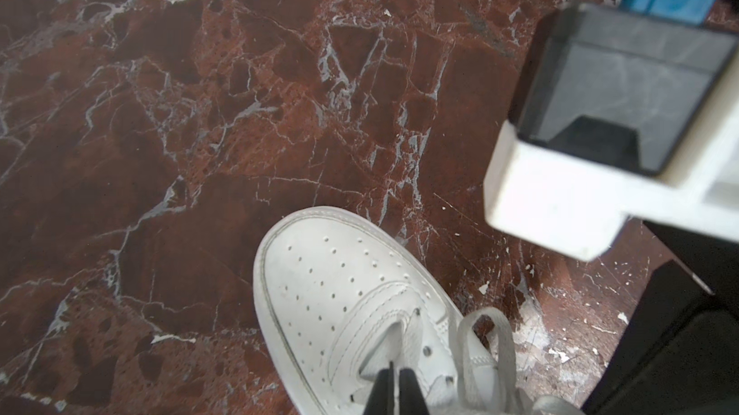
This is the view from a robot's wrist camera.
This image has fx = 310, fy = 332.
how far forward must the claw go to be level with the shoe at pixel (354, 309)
4.1 cm.

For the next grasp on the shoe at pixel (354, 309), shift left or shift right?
My answer: left.

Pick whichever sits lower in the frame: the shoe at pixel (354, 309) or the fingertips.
The fingertips are lower in the frame.

